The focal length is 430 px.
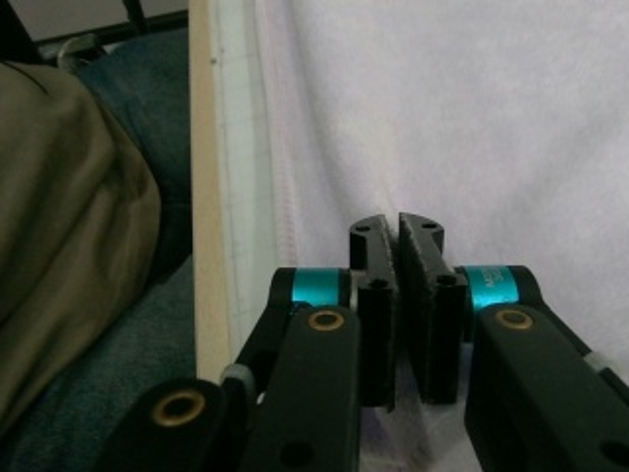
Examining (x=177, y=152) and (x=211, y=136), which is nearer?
(x=211, y=136)

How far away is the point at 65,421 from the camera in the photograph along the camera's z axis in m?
0.210

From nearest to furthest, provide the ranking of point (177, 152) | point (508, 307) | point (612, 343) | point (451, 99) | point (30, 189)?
point (508, 307)
point (612, 343)
point (451, 99)
point (30, 189)
point (177, 152)

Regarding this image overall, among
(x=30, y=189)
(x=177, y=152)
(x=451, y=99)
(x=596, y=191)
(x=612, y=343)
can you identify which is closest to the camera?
(x=612, y=343)

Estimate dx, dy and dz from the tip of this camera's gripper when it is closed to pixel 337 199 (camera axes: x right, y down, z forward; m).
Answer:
(-0.010, -0.020, 0.028)

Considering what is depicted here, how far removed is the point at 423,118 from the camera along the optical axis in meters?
0.156

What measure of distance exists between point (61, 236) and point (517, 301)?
0.763 ft

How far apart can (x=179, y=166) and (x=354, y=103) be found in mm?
193

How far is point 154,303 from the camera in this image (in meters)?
0.248

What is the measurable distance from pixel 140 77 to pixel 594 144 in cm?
32.5

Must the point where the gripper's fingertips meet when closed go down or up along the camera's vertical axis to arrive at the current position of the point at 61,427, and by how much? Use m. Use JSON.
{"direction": "down", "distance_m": 0.082}

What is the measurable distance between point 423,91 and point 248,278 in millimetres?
98

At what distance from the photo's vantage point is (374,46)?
0.172 m

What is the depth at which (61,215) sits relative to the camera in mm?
238

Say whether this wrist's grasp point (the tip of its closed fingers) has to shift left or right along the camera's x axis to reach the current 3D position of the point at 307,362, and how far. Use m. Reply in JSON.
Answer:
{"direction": "left", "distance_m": 0.018}

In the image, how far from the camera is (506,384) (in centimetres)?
5.9

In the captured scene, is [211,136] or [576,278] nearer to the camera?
[576,278]

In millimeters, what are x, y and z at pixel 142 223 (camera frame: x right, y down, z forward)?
(-105, -8, 271)

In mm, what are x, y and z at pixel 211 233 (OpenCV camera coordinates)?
(-33, -1, 140)

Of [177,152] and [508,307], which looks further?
[177,152]

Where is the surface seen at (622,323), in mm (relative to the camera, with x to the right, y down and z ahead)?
(78, 22, 102)

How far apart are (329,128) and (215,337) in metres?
0.082

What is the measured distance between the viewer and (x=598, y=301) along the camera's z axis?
10.7cm

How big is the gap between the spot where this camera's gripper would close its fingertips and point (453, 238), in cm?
3.1

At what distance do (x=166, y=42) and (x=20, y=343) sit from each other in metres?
0.260

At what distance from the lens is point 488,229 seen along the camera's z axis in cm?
12.8

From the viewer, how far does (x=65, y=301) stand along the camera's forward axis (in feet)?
0.736
